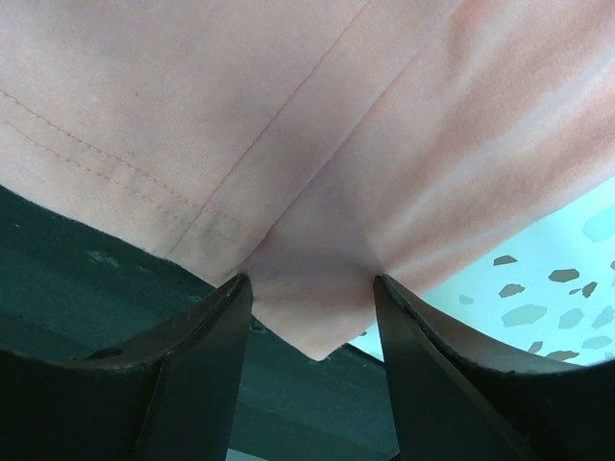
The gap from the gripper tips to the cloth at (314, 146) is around 5.8cm.
